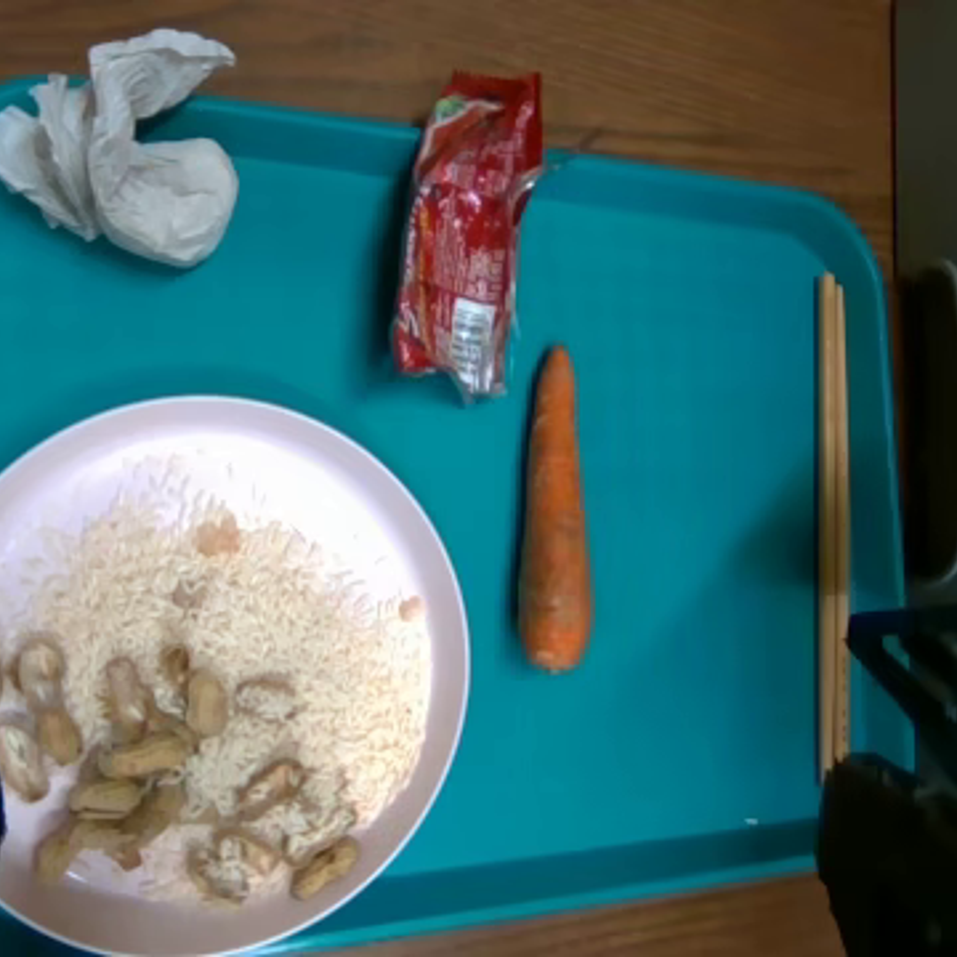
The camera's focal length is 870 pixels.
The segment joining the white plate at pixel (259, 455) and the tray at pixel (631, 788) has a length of 0.21 metres.
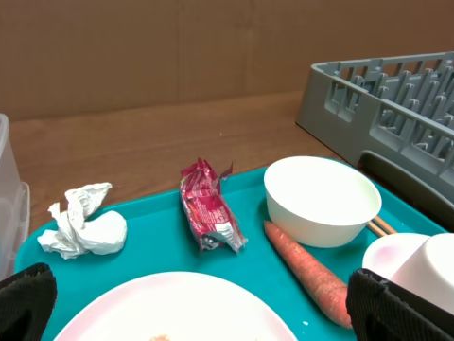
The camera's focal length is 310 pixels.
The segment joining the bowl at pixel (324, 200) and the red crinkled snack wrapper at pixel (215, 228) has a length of 0.13 metres.
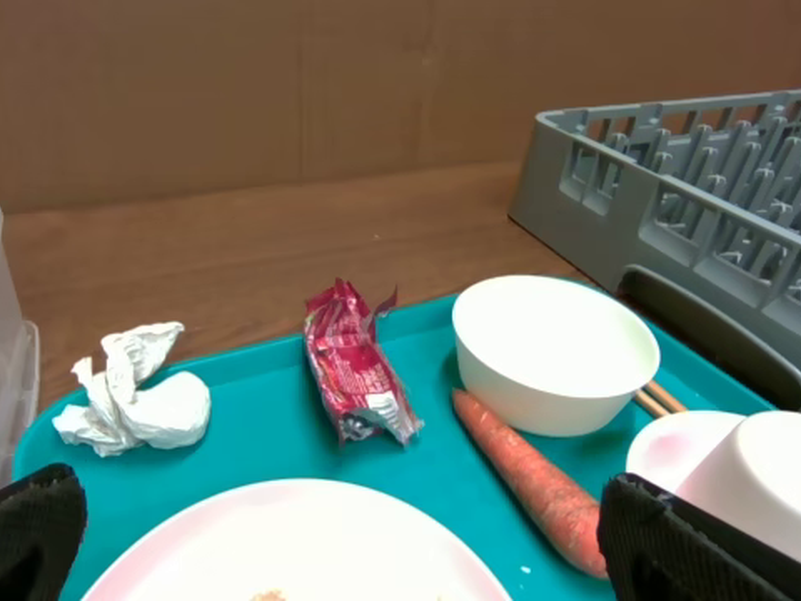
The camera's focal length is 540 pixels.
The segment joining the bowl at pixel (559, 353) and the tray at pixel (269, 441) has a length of 0.19 metres.
